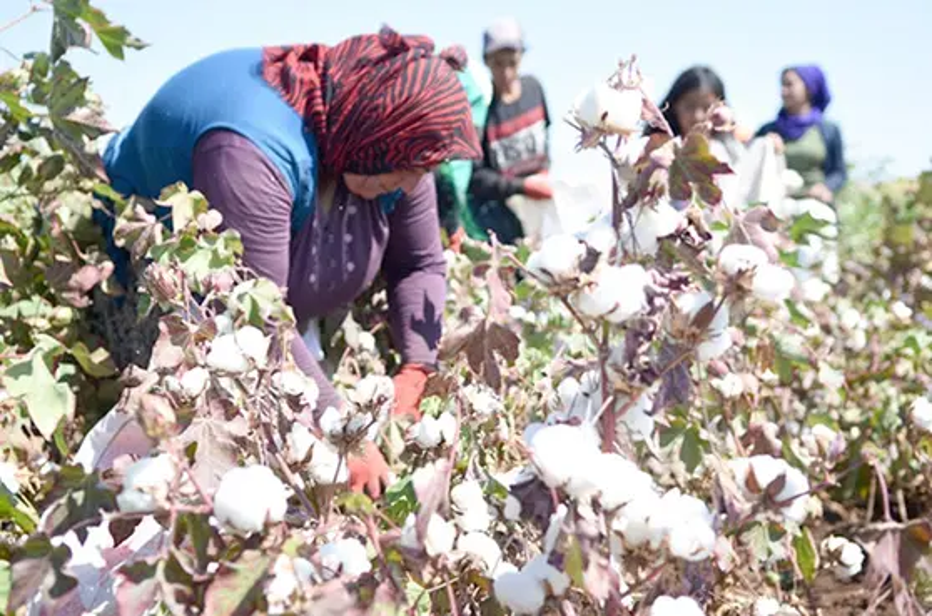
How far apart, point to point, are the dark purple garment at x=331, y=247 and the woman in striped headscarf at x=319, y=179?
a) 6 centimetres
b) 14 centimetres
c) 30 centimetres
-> b
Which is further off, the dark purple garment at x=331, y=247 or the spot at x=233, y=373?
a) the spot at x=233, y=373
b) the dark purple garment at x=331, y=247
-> b
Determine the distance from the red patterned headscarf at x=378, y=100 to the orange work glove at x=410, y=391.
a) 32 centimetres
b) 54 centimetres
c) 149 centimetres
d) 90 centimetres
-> b
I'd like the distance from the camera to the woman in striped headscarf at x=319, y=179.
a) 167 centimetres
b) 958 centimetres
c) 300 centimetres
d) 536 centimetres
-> c
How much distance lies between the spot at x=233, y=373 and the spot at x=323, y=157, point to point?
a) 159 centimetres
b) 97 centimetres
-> b
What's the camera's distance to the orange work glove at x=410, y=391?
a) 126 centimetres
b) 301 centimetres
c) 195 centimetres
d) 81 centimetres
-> b
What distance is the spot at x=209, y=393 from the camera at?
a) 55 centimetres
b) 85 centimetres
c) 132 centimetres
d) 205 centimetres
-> d
